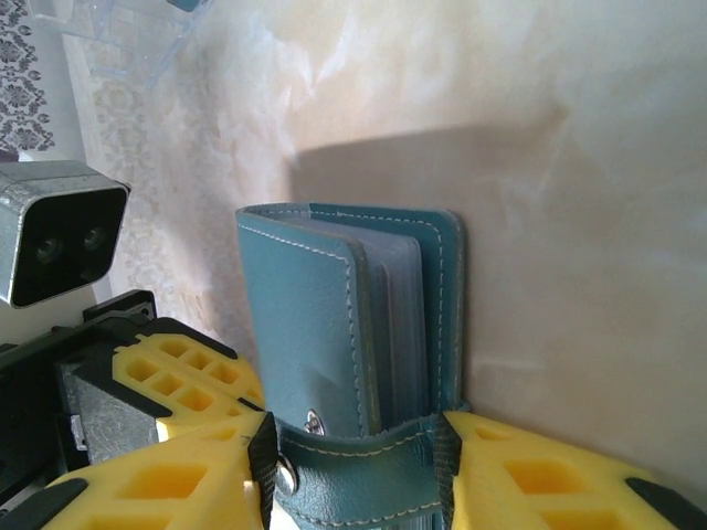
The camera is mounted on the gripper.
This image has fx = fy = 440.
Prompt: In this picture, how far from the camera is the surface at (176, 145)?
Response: 24.4cm

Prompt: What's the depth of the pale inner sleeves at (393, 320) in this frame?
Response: 8.7cm

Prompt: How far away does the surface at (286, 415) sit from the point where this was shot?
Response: 12.7cm

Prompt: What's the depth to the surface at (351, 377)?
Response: 9.0cm

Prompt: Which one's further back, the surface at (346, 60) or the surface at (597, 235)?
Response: The surface at (346, 60)

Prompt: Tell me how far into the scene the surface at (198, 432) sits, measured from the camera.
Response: 7.9cm

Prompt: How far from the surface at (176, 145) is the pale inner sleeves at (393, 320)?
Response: 20.7cm

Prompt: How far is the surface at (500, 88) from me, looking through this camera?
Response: 7.6cm

